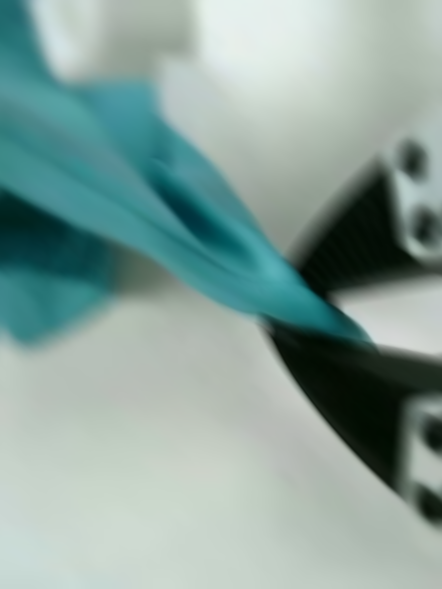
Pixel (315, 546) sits 30.7 centimeters from the camera.
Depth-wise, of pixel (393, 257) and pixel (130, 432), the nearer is pixel (393, 257).
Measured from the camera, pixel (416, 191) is 7.4 centimeters away.
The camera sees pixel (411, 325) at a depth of 27.1 centimeters.
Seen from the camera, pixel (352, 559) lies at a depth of 30.6 centimeters.
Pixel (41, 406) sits 30.8 centimeters from the camera.
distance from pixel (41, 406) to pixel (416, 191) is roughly 30.4 centimeters
